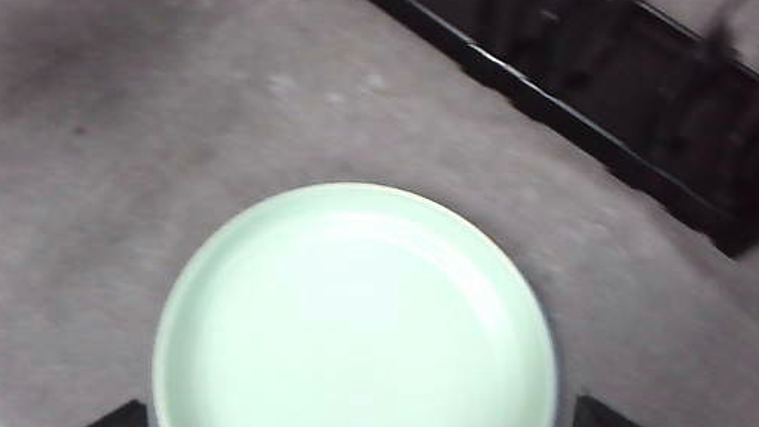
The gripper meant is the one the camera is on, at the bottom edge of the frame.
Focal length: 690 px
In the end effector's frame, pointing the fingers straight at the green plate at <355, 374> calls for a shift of 0.003 meters to the left and 0.124 meters down.
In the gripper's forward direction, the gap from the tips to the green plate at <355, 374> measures 0.223 meters.
